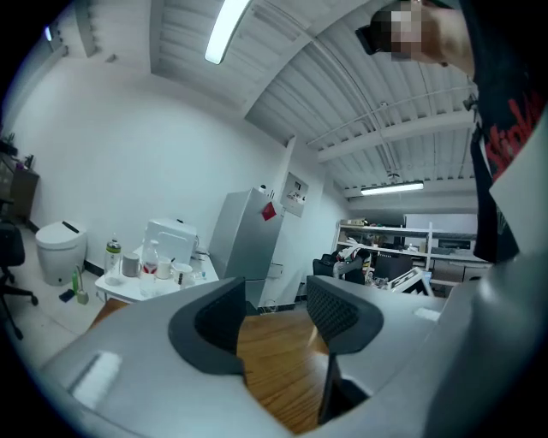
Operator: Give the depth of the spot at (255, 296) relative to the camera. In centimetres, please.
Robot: ~124.3cm.
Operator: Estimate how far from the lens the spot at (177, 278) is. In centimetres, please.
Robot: ~52.2cm.
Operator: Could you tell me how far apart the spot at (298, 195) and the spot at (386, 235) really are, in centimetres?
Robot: ~230.0cm.
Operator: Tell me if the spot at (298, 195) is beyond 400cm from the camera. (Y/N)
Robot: N.
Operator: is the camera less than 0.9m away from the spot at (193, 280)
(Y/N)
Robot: Y.
